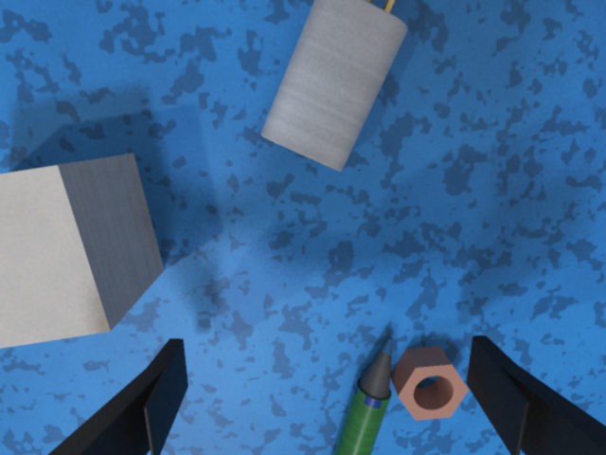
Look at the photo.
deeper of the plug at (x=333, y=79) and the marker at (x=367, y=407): marker
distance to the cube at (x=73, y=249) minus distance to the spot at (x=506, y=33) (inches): -1.3
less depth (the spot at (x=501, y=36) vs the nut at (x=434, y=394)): spot at (x=501, y=36)
